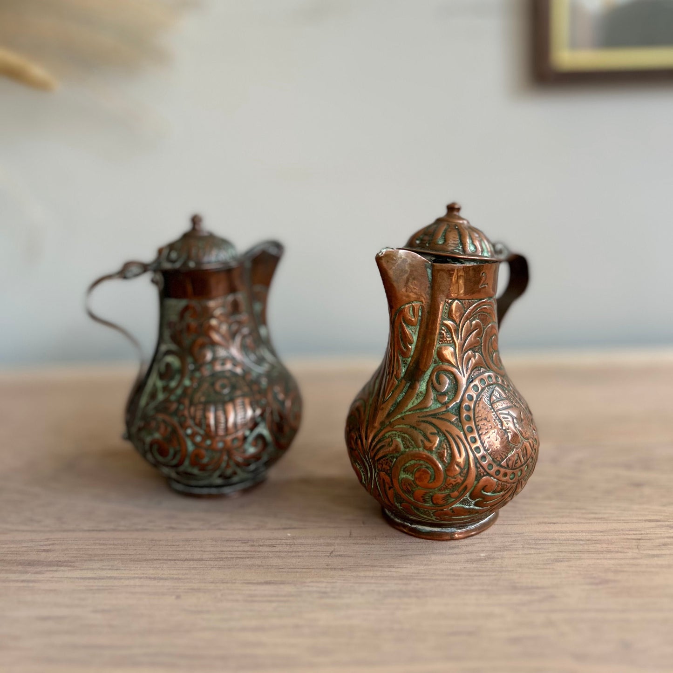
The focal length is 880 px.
How far off is the ornate copper pitcher at [443, 389] from whoever took this picture? Reply in plain English. 31.0 cm, roughly.
Let me know whether point [411, 404] is farther from the camera than 50 cm. no
Has the oval medallion ornament at [499, 428] got more than 50 cm of space between it and the camera? no
